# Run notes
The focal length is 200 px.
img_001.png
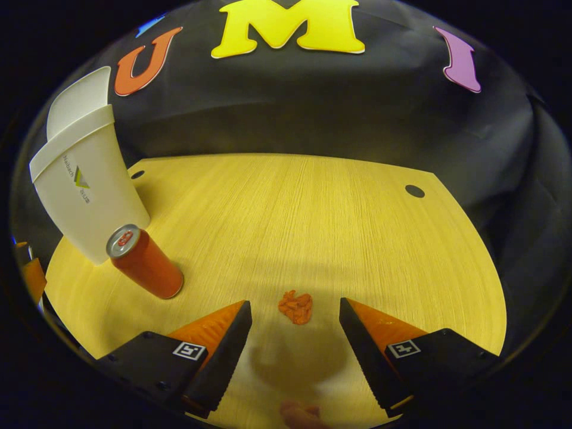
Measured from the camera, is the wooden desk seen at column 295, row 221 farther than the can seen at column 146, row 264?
Yep.

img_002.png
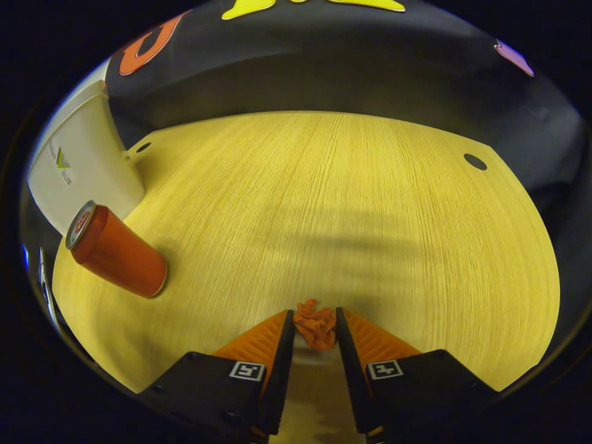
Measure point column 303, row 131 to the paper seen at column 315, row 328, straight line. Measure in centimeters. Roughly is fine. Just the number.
34

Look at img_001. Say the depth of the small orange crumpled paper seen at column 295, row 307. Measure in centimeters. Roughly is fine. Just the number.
20

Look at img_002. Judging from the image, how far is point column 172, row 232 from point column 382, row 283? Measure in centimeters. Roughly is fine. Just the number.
24

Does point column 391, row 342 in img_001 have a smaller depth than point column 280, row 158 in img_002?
Yep.

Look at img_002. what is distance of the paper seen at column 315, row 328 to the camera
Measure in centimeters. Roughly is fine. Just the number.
12

